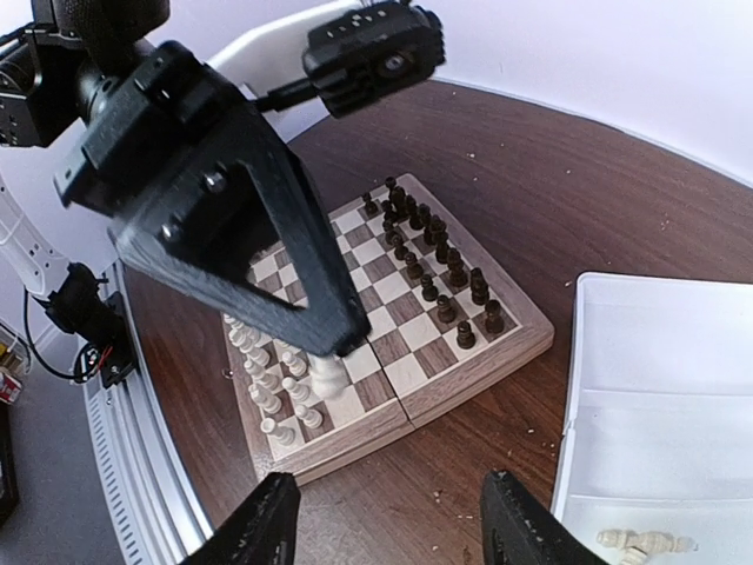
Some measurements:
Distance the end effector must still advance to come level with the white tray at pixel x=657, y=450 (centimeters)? Approximately 10.5cm.
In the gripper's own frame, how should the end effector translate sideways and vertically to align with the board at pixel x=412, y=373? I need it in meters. Right 0.023m, down 0.117m.
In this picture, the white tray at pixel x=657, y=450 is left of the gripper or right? Right.
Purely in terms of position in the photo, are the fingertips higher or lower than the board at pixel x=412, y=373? Lower.
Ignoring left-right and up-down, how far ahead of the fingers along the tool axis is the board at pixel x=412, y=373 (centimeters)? Approximately 20.7cm.
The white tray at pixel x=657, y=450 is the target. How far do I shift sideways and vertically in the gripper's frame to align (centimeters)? Right 21.1cm, down 13.1cm.
